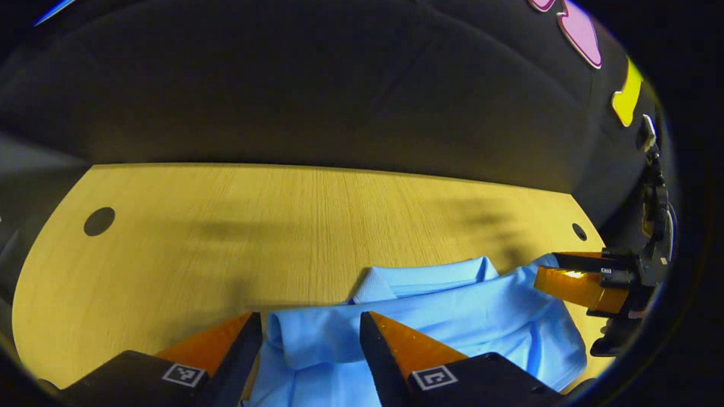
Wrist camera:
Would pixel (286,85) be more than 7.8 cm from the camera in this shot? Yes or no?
yes

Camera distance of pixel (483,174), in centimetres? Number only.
36.1

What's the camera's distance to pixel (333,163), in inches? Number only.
12.4

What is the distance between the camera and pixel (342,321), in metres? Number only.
0.169

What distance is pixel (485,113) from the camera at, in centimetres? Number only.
23.8

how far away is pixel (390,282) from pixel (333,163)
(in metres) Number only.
0.186

